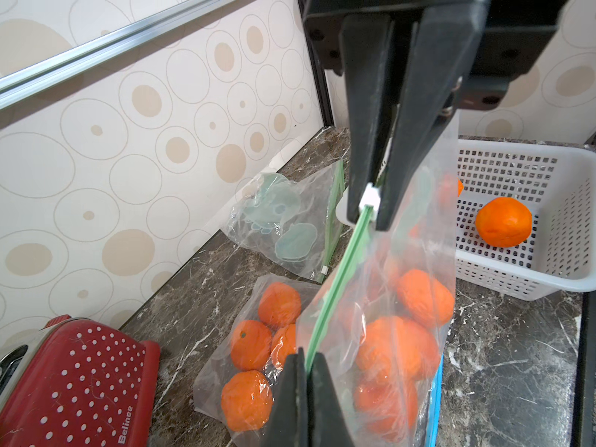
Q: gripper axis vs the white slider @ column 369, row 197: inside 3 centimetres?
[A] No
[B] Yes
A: [A] No
